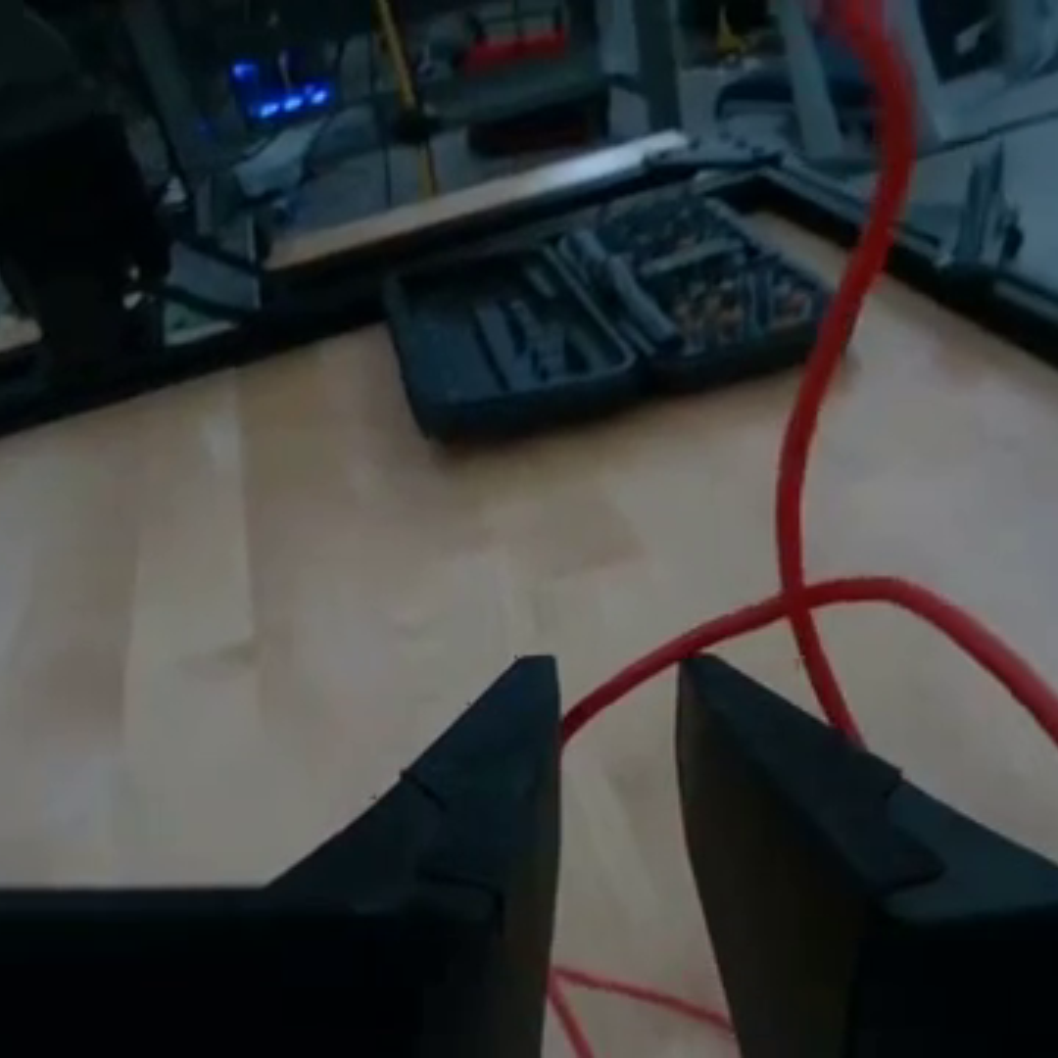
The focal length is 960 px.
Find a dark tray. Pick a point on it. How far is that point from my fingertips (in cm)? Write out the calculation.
Where the fingertips would meet: pixel (616, 696), depth ≈ 10.9 cm
Dark tray: pixel (506, 348), depth ≈ 42.1 cm
Ahead = object depth - fingertip depth = 42.1 - 10.9 = 31.2 cm
Right of the fingertips ≈ -1.8 cm
Down from the fingertips ≈ -10.0 cm
Straight-line distance = sqrt(ahead^2 + right^2 + down^2) = sqrt(31.2^2 + (-1.8)^2 + (-10.0)^2) = 32.8 cm
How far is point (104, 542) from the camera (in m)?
0.38
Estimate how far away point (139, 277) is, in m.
0.48
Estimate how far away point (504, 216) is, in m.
0.55
